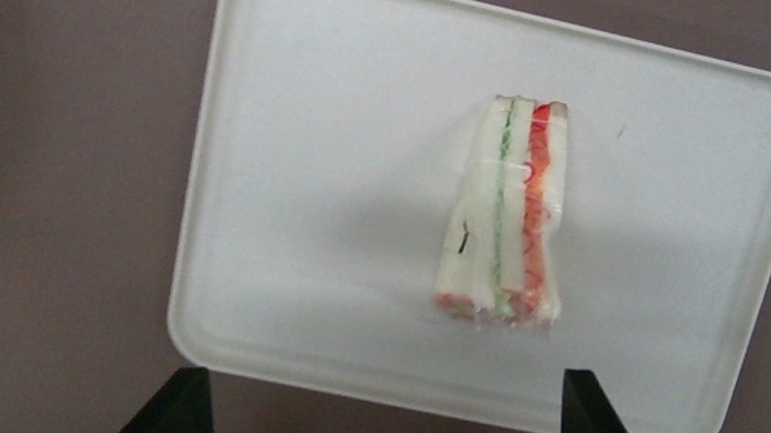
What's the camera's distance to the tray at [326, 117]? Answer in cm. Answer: approximately 37.3 centimeters
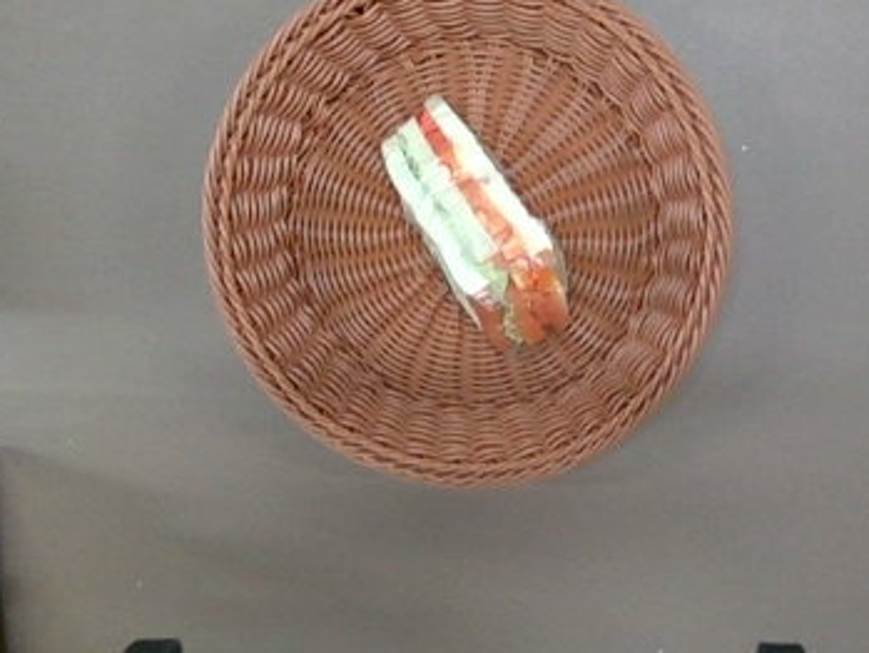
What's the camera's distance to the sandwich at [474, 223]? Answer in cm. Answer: approximately 47.8 centimeters
